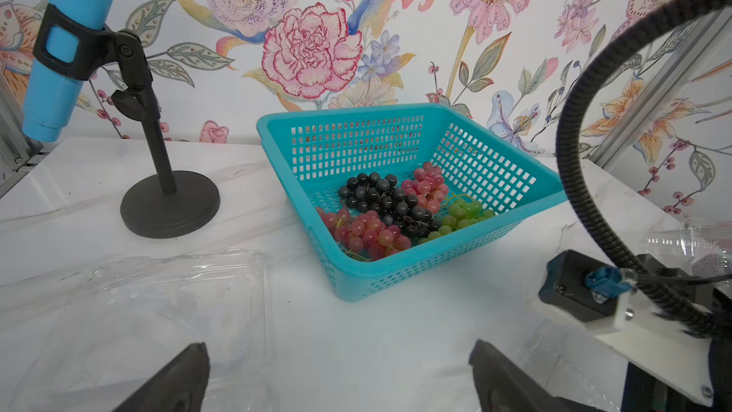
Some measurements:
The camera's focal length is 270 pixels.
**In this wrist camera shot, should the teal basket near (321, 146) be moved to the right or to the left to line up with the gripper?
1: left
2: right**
2

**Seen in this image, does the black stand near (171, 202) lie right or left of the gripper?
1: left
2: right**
1

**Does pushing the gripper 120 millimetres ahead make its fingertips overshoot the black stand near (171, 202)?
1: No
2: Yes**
1

